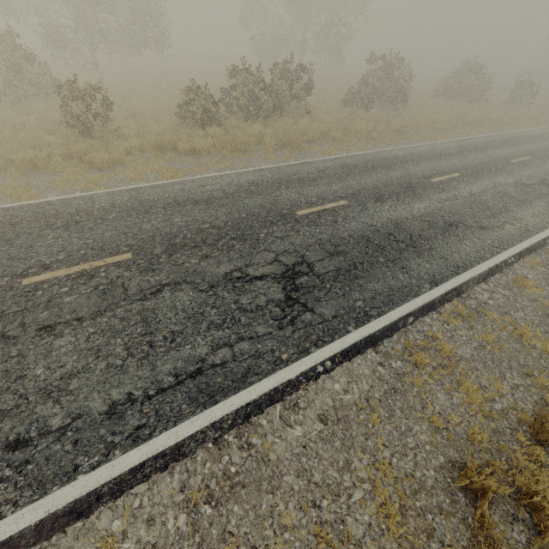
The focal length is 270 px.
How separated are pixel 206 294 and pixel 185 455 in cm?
243

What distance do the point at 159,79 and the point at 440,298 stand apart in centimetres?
2810

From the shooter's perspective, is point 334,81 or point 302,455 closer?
point 302,455

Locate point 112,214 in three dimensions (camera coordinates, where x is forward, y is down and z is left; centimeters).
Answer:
(670, -146, 395)

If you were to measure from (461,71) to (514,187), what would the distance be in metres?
26.4

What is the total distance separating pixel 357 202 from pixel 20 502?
8.45 m

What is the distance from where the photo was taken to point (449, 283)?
18.7ft

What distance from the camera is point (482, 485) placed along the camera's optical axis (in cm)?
301

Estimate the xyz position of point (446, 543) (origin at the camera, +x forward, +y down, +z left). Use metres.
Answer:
(2.81, 2.76, -1.76)

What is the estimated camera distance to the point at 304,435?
3.48m

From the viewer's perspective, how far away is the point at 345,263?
5.86 m

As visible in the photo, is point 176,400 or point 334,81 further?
point 334,81

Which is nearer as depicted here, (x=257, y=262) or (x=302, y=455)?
(x=302, y=455)

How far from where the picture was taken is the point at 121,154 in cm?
1061

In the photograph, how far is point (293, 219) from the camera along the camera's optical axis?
7055 mm

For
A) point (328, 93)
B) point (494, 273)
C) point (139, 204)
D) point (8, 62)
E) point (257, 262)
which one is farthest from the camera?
point (328, 93)

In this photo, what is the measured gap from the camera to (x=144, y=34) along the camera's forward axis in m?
22.8

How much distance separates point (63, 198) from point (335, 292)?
748cm

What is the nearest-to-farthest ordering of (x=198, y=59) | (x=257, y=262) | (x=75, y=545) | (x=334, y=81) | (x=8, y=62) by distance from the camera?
(x=75, y=545), (x=257, y=262), (x=8, y=62), (x=334, y=81), (x=198, y=59)

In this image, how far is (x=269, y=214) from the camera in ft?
23.4

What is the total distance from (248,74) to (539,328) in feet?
50.1

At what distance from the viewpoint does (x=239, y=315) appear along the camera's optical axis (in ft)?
15.1

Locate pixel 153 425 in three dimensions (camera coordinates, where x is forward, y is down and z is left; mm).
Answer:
(3305, 1812, 1451)
